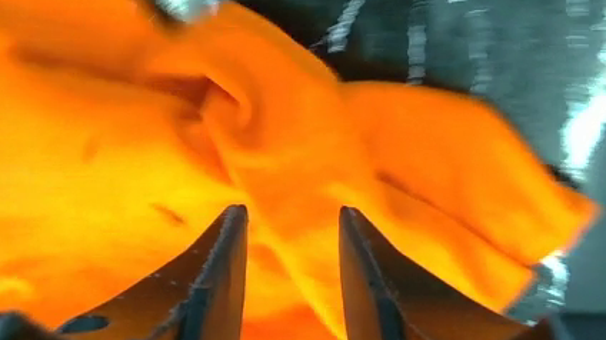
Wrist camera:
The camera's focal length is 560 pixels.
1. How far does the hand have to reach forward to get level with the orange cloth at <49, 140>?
About 0.036 m
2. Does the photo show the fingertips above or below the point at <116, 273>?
Above
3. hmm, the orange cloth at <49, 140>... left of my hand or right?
Left
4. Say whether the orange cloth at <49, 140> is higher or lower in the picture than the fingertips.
Higher
